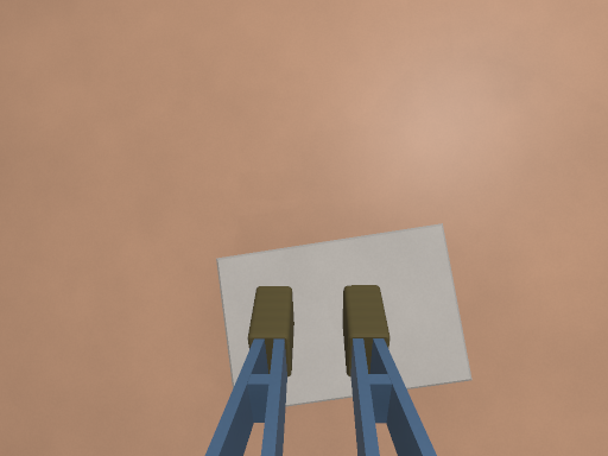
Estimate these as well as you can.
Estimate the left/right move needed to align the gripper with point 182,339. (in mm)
57mm left, roughly.

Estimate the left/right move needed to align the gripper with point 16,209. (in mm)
137mm left, roughly.

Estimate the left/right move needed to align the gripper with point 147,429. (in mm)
71mm left, roughly.

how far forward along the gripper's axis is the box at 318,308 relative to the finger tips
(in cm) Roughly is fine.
About 3cm along the axis.

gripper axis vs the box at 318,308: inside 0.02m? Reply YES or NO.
NO

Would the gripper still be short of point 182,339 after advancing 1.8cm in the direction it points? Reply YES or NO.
YES

